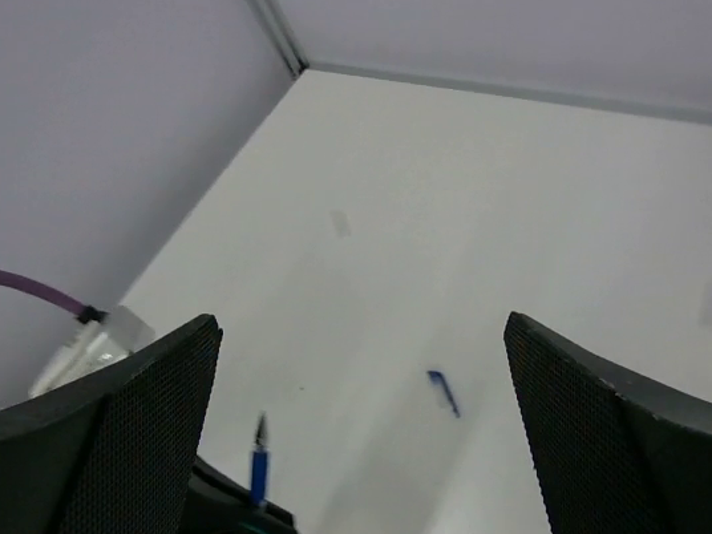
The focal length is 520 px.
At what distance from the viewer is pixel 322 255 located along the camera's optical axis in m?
0.614

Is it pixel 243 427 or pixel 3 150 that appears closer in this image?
pixel 243 427

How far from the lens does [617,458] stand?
8.4 cm

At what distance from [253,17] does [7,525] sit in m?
0.840

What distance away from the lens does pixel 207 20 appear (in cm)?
72.9

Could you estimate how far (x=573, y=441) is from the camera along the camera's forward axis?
0.102 meters

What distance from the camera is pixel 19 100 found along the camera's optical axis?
0.580m

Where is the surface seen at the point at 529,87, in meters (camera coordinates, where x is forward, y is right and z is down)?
(0.649, 0.221, -0.229)

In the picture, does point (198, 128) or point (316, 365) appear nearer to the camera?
point (316, 365)

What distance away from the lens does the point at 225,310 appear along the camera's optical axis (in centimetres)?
62.2

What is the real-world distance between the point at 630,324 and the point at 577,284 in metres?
0.059

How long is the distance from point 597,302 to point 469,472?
0.627 feet

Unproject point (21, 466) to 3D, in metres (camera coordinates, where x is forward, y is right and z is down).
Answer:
(0.067, -0.042, 0.025)

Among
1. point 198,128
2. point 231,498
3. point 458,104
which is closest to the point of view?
point 231,498

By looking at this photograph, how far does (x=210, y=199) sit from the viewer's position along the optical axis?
739mm

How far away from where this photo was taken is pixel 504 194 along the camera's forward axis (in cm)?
57.0

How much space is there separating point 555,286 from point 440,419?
0.548ft

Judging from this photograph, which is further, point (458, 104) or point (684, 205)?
point (458, 104)

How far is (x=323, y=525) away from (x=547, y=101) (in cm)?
52.9

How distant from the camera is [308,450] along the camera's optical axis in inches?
19.44

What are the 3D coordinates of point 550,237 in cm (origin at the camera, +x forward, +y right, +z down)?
(52.1, 19.7, -3.0)

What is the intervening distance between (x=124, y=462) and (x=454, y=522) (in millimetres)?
386

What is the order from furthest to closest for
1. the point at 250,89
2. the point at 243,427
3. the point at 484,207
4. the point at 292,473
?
1. the point at 250,89
2. the point at 484,207
3. the point at 243,427
4. the point at 292,473
